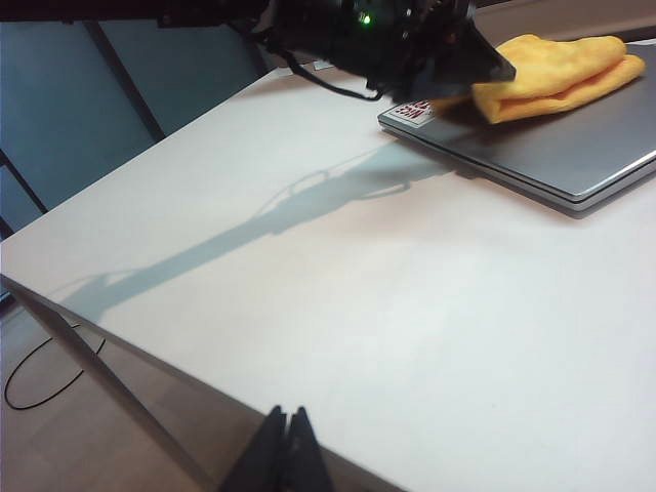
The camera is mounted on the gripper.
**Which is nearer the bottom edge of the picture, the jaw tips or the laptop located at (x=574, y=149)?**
the jaw tips

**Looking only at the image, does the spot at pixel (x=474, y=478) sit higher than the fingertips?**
no

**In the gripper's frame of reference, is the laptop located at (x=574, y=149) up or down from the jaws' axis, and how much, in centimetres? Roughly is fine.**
down by 4 centimetres

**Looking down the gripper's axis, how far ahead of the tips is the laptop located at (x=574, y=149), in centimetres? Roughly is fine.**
28 centimetres

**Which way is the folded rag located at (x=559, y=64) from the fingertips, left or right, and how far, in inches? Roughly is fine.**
right by 8 inches

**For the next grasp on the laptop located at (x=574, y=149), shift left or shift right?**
right

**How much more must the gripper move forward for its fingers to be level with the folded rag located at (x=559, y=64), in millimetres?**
394 millimetres

